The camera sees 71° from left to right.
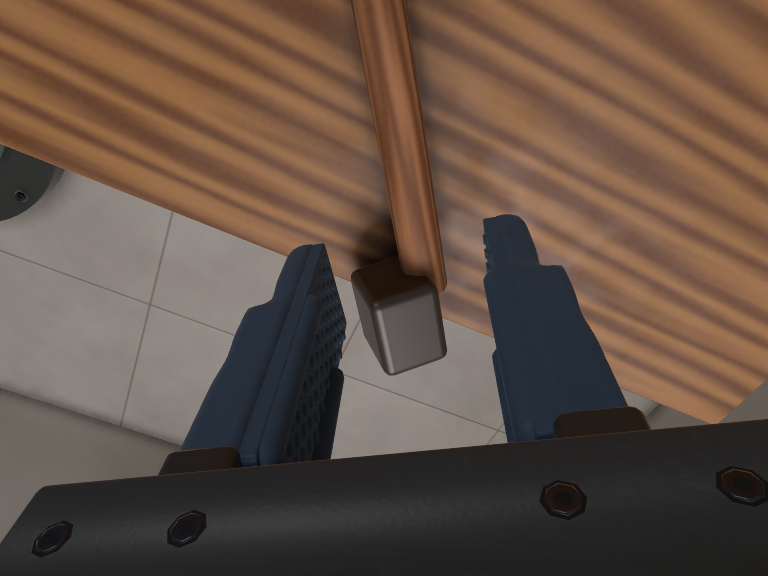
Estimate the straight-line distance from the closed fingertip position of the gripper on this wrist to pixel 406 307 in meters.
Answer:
0.10

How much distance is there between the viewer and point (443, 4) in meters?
0.23

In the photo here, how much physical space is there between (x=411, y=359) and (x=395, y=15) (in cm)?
15.3

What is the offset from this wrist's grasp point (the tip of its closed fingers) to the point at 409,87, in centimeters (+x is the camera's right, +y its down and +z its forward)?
(0.3, -8.0, 7.3)

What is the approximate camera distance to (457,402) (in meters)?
1.34

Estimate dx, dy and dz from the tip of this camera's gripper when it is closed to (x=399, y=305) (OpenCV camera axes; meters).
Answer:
(0.000, 0.012, 0.100)

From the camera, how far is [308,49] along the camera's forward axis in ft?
0.79

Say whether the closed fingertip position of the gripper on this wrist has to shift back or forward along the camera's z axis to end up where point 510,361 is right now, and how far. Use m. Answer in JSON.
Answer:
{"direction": "back", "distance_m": 0.059}

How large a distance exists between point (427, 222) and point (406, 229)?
0.034ft

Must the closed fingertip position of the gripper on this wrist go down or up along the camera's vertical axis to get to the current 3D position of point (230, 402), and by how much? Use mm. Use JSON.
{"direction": "down", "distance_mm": 24}

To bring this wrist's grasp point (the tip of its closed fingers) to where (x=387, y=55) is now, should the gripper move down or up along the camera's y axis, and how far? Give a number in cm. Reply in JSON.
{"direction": "up", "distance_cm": 8.9}

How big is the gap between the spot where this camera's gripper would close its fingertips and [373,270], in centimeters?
12.7

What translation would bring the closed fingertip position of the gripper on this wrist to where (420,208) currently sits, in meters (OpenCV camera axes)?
(0.009, -0.033, 0.096)

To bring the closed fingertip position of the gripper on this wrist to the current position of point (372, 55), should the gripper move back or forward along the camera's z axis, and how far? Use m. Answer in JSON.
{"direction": "forward", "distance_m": 0.066}

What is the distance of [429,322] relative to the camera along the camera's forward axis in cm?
26.3

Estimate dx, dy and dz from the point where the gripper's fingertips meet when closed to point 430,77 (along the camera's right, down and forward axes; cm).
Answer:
(1.4, -9.1, 9.2)

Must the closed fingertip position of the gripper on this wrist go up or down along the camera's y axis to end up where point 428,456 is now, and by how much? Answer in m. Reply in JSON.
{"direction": "down", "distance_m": 0.025}

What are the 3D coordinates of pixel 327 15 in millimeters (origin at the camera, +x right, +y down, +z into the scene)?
(-24, -118, 234)

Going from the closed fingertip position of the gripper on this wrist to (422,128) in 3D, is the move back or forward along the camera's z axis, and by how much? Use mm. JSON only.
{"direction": "forward", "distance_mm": 85}
